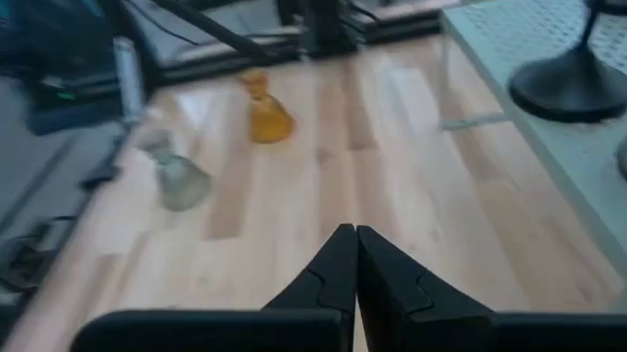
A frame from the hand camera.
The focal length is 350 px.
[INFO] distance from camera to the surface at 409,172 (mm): 408
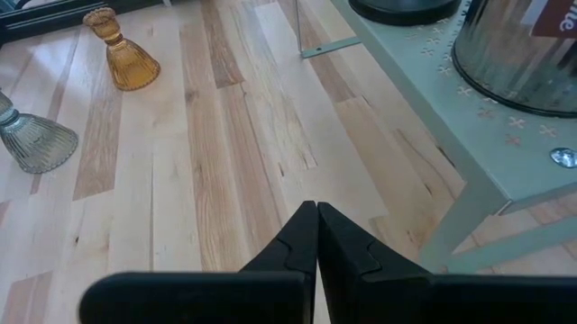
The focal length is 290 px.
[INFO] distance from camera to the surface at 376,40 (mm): 165
